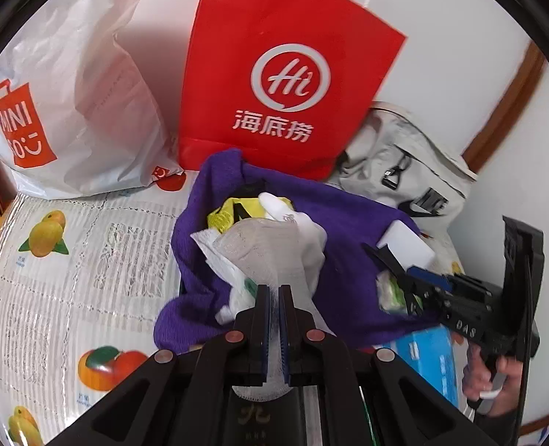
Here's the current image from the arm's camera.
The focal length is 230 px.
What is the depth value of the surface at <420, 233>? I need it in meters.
0.411m
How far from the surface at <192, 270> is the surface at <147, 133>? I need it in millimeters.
167mm
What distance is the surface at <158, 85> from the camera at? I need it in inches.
9.2in
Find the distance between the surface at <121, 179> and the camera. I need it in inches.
8.2in
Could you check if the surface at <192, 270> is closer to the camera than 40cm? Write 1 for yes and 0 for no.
1
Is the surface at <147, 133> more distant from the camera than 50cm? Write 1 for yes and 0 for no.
0
